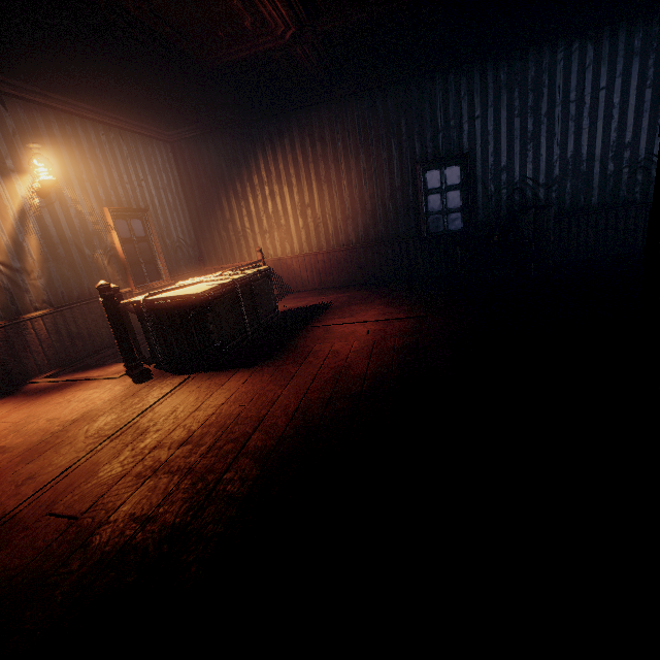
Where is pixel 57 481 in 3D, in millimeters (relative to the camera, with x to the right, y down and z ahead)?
(-1879, 1041, 2273)

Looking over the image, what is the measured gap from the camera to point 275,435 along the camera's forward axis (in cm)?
238

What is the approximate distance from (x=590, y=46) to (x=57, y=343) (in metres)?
9.79

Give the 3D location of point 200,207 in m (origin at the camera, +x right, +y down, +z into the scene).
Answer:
(-3.13, -2.95, 7.98)

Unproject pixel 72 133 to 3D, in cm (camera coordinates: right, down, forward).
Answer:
(-421, -321, 540)

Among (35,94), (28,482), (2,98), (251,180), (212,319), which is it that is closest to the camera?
(28,482)

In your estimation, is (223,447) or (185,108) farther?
(185,108)

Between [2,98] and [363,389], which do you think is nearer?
[363,389]

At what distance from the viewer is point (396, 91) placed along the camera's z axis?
636 centimetres

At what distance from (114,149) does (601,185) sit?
29.8ft

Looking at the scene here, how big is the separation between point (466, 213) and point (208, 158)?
583 cm

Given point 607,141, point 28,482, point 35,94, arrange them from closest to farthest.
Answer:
point 28,482 < point 35,94 < point 607,141

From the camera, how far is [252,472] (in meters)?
2.04

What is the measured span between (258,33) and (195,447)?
524cm

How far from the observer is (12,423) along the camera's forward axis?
331 centimetres

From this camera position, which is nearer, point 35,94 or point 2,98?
point 2,98

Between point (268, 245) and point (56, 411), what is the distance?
18.1 feet

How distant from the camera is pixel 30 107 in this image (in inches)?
189

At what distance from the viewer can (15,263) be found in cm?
448

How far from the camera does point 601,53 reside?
5551 millimetres

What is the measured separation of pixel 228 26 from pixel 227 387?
451 cm

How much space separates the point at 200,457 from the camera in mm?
2271

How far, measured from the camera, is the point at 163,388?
11.4ft
